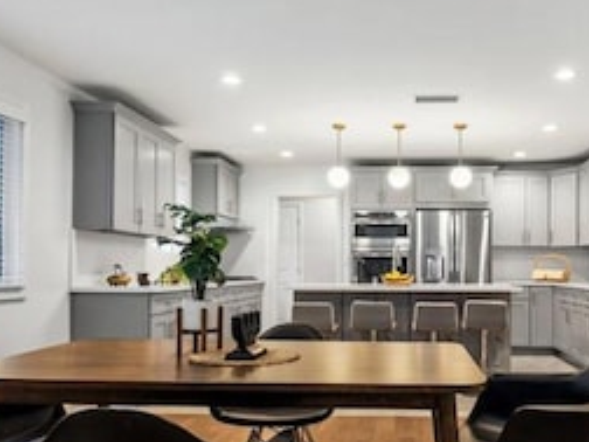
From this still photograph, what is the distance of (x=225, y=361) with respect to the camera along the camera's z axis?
2.10 meters

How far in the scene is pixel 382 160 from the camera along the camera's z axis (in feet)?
25.5

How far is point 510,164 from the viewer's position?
762 centimetres

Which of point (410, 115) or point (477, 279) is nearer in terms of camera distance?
point (410, 115)

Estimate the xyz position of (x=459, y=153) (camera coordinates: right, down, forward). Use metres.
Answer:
(2.02, -0.79, 7.09)

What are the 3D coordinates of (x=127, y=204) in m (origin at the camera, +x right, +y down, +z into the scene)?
(-1.33, -0.11, 5.32)

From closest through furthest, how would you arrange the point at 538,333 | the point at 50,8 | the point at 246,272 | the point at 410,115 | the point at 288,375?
the point at 288,375 < the point at 50,8 < the point at 410,115 < the point at 538,333 < the point at 246,272

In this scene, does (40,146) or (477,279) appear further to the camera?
(477,279)

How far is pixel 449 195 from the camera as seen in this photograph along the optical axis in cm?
752

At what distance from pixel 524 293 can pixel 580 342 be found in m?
1.33

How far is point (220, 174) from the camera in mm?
7723

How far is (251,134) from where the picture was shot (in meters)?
6.65

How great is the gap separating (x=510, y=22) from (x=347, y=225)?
460cm

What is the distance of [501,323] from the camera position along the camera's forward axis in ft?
16.4

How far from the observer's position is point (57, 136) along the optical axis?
16.3ft

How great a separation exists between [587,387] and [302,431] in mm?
1437

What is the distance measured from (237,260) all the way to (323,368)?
6560 millimetres

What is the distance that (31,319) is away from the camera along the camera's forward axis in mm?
4508

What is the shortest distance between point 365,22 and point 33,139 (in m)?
2.55

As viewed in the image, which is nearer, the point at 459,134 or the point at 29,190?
the point at 29,190

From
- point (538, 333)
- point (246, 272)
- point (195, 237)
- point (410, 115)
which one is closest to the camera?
point (195, 237)

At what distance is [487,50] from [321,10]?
118 centimetres

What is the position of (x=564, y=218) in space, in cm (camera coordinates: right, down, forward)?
(345, -2, 725)
